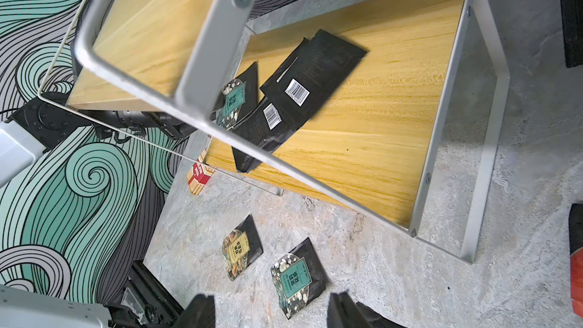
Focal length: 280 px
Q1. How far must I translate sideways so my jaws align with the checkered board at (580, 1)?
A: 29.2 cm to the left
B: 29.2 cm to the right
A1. B: 29.2 cm to the right

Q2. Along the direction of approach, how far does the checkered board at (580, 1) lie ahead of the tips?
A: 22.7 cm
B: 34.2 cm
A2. A: 22.7 cm

